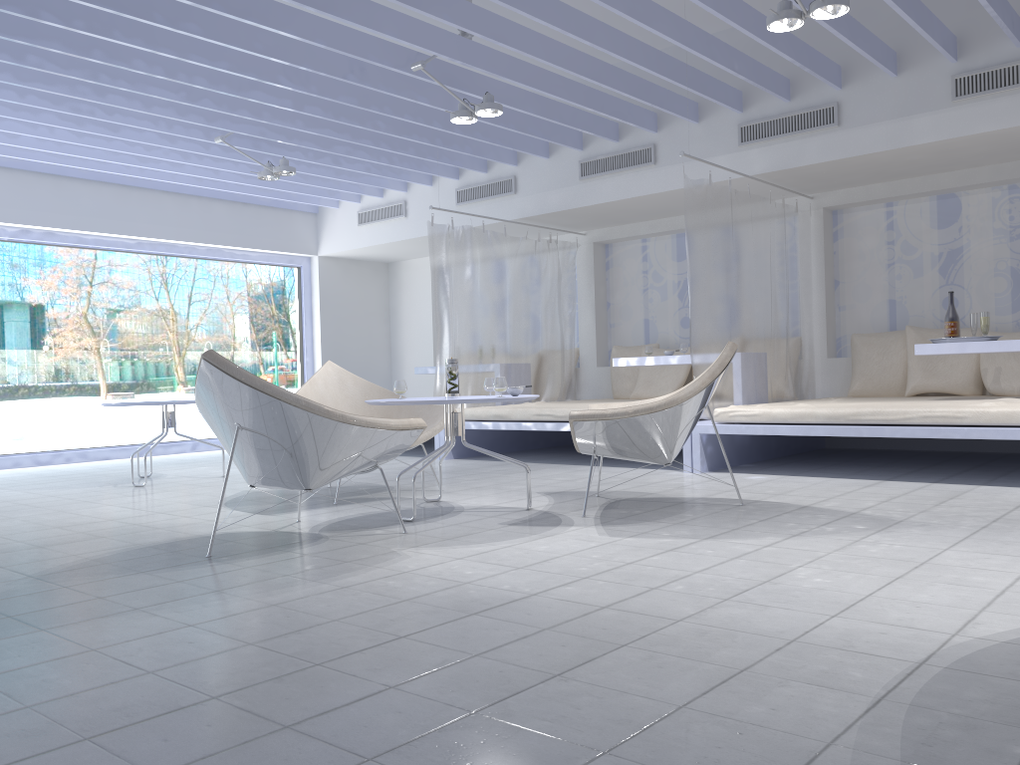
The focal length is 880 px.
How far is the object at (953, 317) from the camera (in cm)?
541.4
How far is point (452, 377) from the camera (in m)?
4.18
